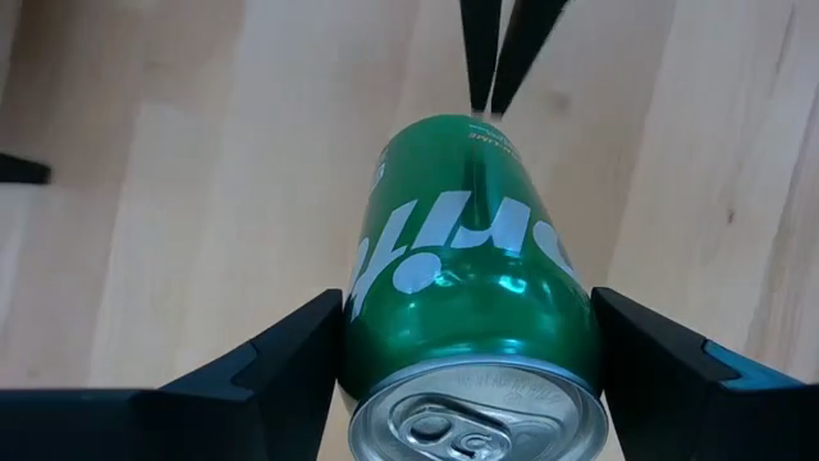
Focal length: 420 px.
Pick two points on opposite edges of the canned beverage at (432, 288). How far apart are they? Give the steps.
Real size: about 5.1 cm
Edge pixels: (351, 288), (580, 288)
Size in pixels = 580 - 351 = 229 px
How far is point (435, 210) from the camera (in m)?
0.10
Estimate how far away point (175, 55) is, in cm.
22.7
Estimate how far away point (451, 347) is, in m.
0.07
